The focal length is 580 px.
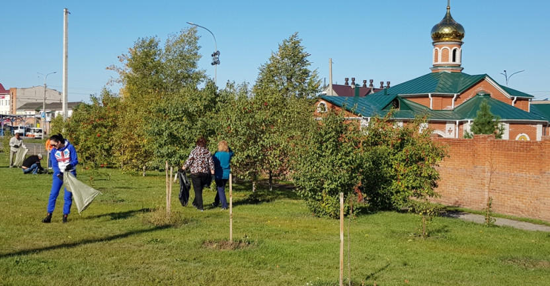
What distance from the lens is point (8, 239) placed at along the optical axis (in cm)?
916

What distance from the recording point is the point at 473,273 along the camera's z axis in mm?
7855

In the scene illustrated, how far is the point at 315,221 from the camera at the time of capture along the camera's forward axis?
1212 centimetres

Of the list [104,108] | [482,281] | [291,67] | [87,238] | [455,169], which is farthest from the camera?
[291,67]

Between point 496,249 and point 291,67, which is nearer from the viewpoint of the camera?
point 496,249

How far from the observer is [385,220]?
12680 mm

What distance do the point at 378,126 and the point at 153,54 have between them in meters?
25.2

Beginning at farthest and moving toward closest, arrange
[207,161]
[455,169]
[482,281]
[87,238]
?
[455,169]
[207,161]
[87,238]
[482,281]

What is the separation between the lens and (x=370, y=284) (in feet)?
22.9

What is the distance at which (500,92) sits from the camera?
142 feet

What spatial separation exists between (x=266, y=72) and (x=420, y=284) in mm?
29603

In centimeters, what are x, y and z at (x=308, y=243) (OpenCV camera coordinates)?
(55, 165, 953)

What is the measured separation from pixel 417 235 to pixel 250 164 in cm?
697

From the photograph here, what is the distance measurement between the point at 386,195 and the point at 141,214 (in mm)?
6019

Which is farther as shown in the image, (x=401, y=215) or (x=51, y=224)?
(x=401, y=215)

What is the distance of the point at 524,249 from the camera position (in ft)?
32.1

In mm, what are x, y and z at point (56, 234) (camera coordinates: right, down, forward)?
(-3661, 1534, 9688)

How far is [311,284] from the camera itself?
6840 mm

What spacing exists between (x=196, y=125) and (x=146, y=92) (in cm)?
1675

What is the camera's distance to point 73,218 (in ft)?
37.8

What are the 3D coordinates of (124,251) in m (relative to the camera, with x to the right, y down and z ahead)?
(-2.21, 1.59, 8.52)

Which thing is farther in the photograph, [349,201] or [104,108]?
[104,108]

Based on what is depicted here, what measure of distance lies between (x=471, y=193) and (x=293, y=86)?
19.9m
